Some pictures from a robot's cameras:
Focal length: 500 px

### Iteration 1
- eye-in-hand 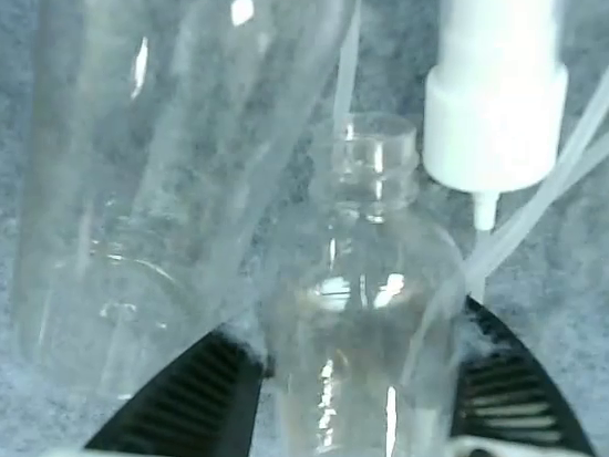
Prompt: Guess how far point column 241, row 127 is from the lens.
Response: 0.107m

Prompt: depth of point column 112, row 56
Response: 0.102m

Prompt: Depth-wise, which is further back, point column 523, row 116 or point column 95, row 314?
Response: point column 95, row 314


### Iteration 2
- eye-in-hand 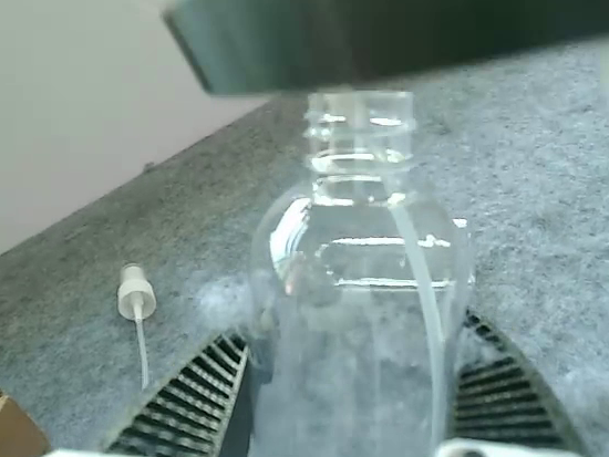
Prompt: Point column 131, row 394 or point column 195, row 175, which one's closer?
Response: point column 131, row 394

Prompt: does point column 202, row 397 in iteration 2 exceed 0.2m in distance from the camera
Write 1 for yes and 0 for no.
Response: 0

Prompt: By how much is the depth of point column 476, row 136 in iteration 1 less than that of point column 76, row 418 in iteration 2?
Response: 0.185m

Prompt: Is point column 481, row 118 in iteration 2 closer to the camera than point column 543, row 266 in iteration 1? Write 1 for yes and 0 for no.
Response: 0

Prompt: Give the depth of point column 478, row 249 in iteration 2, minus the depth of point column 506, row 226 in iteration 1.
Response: 0.188m

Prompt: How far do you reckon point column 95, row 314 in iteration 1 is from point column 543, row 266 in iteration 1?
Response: 0.121m

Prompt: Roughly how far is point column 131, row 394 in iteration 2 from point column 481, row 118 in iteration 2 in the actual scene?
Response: 0.350m

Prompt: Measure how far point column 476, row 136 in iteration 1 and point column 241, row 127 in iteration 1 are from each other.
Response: 0.049m

